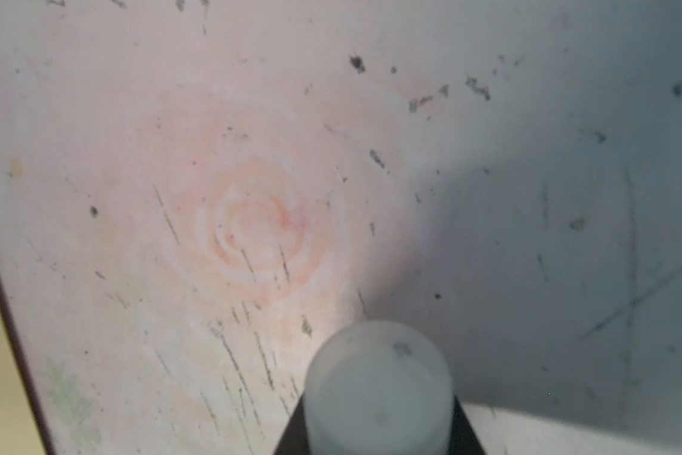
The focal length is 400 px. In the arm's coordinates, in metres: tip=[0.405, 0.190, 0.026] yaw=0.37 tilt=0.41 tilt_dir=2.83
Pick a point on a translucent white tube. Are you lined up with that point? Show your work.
Translucent white tube: at (357, 439)
Going straight down, the gripper lands at: (383, 374)
Error right in the picture ≈ 0.007 m, ignoring height (the point only appears left of the landing spot because of the viewpoint)
Error up in the picture ≈ 0.018 m, ignoring height (the point only appears below the landing spot because of the viewpoint)
Picture right, in the arm's axes = (cos(yaw), sin(yaw)) = (cos(0.37), sin(0.37)) = (0.932, 0.362)
Picture up, in the arm's axes = (-sin(yaw), cos(yaw)) = (-0.362, 0.932)
Move = error right × picture right + error up × picture up = 0.007 × (0.932, 0.362) + 0.018 × (-0.362, 0.932) = (0.000, 0.019) m
Target = tip + move = (0.405, 0.190) + (0.000, 0.019) = (0.405, 0.209) m
Length of the move = √(0.000² + 0.019²) = 0.019 m
Lined up (within 0.02 m)? 0.019 < 0.02, so yes
